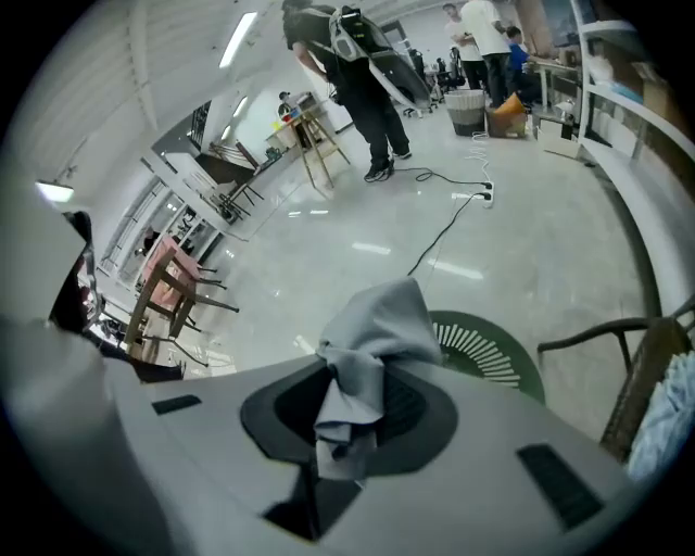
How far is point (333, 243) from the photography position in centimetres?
100.8

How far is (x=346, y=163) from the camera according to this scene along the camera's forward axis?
5.141ft

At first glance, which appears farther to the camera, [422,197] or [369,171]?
[369,171]

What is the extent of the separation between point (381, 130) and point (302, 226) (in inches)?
38.91

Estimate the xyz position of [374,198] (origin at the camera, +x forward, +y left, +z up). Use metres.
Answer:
(1.066, -0.150, 0.526)

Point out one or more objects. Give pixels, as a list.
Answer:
- basket (494, 351)

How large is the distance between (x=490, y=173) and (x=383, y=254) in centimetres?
88.9

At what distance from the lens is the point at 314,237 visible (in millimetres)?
1136

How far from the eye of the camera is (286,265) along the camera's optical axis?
1.121 m

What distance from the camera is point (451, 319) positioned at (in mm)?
312

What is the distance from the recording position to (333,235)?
1.053 meters

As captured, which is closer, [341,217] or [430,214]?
[430,214]

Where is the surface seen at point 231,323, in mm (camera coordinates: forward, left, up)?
(1107, 965, -393)

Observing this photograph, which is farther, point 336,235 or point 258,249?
point 258,249

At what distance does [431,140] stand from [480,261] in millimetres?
1323

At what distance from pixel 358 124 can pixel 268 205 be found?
1.572 meters

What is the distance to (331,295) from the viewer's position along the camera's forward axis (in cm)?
82.3

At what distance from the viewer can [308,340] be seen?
0.750m
